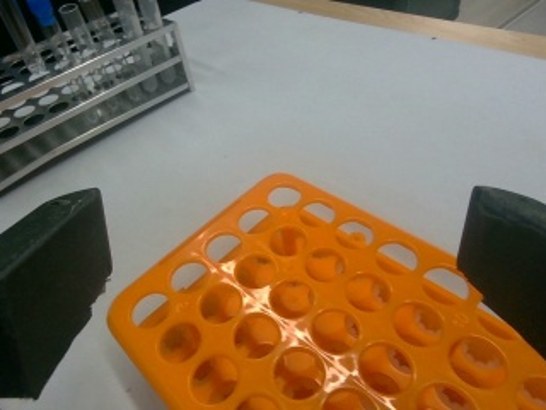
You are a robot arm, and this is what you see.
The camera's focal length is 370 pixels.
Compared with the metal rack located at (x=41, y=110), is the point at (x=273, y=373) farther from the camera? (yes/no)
no
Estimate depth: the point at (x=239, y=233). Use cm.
18.7
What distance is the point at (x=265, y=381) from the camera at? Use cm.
13.6
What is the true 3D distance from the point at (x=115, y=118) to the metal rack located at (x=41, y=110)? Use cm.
6.2
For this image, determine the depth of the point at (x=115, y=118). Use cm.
35.2
